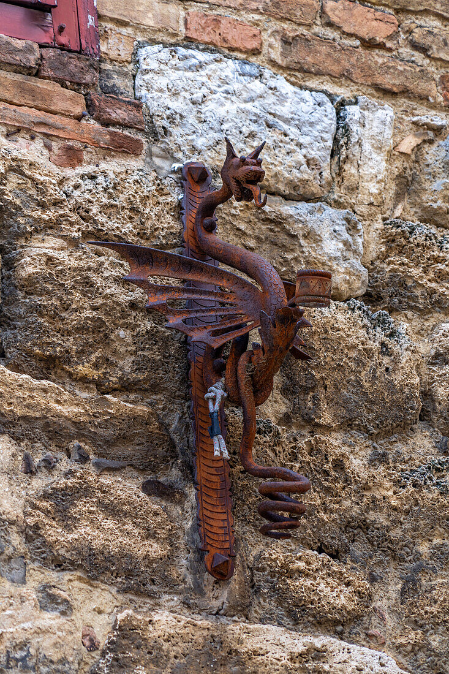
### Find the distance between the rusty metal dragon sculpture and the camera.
1.90 m.

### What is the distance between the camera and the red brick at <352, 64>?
2.29 m.

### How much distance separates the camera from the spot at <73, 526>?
1.84 m.

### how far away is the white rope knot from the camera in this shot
1.87 m.

